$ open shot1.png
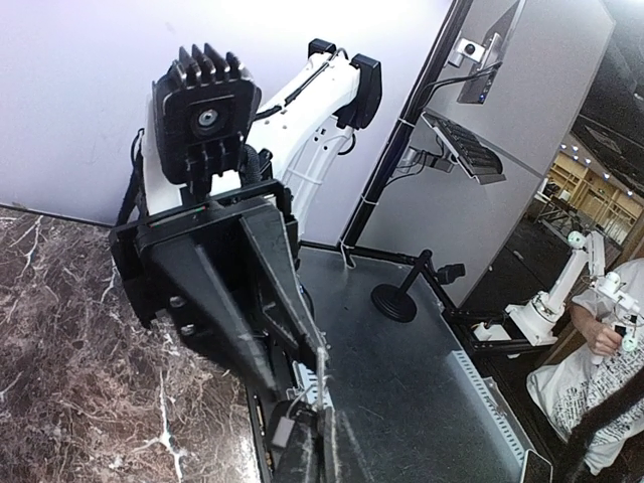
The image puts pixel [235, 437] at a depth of 37.8 centimeters.
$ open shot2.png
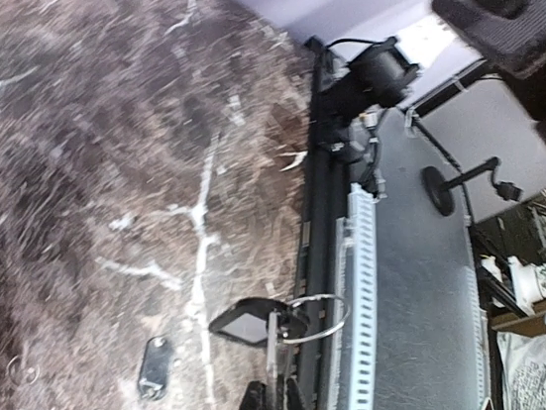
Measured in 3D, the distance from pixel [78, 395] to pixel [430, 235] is 56.7 centimeters.
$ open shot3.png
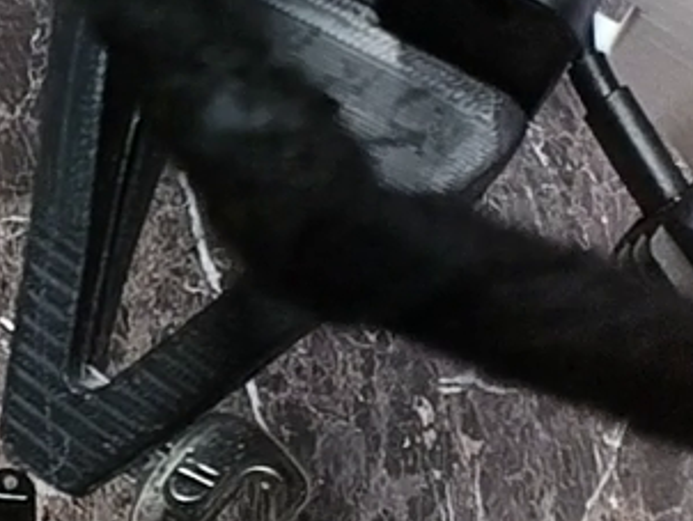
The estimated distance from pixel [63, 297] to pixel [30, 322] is 0.6 centimeters.
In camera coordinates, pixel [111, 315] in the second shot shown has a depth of 21.1 centimeters.
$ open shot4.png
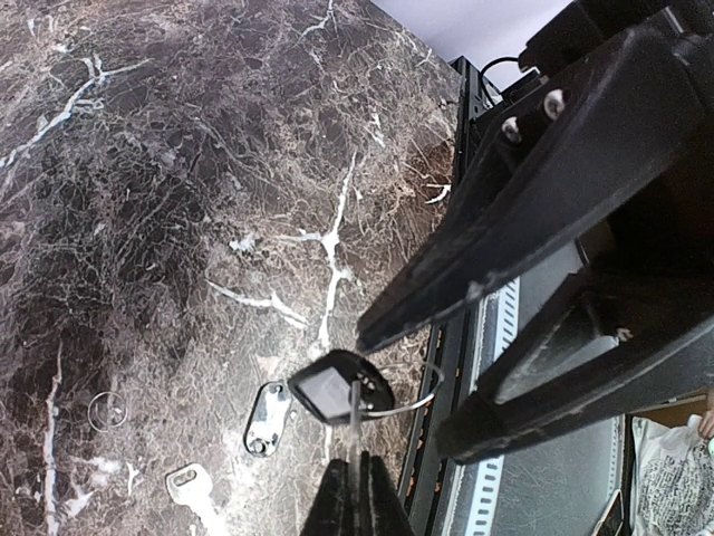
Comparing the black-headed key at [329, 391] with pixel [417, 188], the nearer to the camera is the black-headed key at [329, 391].
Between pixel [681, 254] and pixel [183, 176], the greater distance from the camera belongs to pixel [183, 176].
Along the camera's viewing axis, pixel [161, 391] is 18.8 centimeters out.
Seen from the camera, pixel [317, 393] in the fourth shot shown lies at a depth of 8.8 centimeters.
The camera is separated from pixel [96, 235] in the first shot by 56.8 centimeters.
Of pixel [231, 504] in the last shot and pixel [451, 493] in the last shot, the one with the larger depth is pixel [451, 493] in the last shot.
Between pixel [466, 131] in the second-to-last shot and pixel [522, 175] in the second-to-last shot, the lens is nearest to pixel [466, 131] in the second-to-last shot.
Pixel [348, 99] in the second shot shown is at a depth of 46.4 centimeters.
